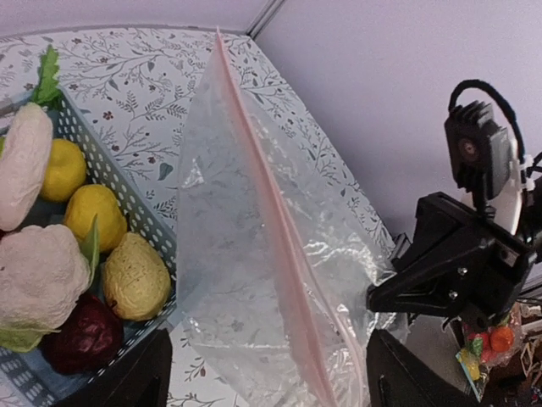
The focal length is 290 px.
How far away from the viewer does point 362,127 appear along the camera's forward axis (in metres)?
0.695

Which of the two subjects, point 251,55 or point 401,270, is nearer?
point 401,270

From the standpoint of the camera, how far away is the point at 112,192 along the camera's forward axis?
0.278 metres

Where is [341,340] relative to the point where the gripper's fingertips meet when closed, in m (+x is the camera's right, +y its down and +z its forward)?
(0.040, 0.025, 0.048)

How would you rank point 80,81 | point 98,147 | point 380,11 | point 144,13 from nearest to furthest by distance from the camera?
1. point 98,147
2. point 80,81
3. point 144,13
4. point 380,11

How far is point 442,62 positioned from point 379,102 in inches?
7.37

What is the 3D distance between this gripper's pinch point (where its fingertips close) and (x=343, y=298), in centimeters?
6.9

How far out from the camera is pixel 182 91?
19.13 inches

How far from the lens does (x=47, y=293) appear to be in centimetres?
16.9

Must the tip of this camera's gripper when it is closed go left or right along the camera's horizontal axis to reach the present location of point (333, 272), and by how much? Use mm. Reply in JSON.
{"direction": "right", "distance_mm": 35}

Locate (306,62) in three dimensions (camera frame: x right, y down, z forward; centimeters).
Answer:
(10.7, -37.7, 72.9)

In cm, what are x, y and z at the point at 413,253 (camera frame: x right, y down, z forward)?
(9.0, 3.4, 16.2)

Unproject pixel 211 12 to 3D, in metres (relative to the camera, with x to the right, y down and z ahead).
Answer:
(-0.144, -0.473, 0.617)

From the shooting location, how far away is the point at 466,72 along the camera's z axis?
49.2 centimetres

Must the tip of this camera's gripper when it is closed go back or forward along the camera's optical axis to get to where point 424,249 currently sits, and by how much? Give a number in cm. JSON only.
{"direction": "forward", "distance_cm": 6.6}

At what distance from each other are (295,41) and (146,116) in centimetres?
51.7

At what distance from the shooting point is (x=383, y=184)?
2.315ft

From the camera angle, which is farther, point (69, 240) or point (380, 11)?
point (380, 11)

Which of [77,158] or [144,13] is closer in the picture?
[77,158]

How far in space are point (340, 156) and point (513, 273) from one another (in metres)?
0.644

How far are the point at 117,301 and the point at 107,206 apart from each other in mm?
93

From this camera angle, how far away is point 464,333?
2.164ft

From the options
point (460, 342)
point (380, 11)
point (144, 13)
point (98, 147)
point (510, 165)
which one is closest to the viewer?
point (510, 165)

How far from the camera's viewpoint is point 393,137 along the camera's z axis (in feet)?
2.140

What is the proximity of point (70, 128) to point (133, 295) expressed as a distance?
20.6 centimetres

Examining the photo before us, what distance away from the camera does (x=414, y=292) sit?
16.6 centimetres

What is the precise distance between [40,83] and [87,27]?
12.24 inches
